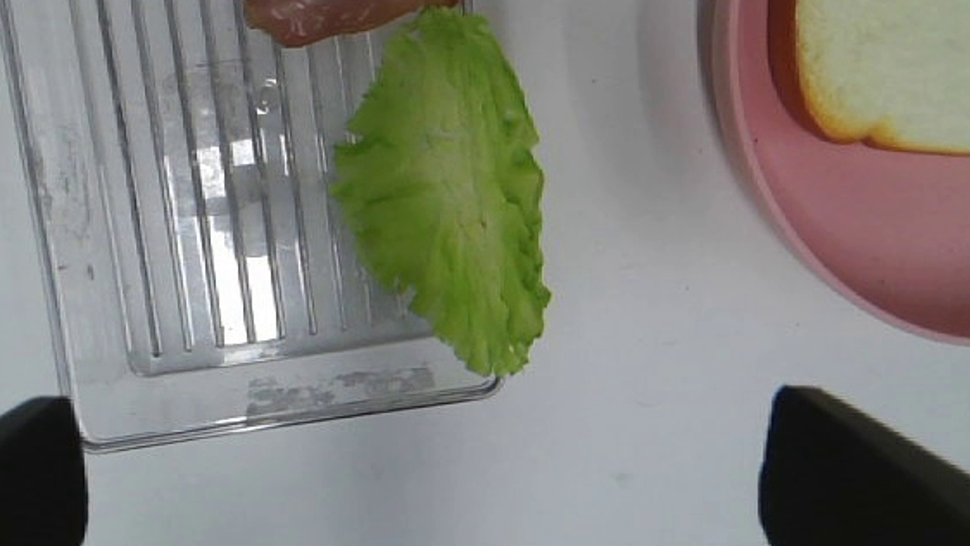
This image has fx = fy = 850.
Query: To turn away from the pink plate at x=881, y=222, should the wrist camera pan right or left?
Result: left
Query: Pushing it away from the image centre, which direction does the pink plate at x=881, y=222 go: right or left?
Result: right
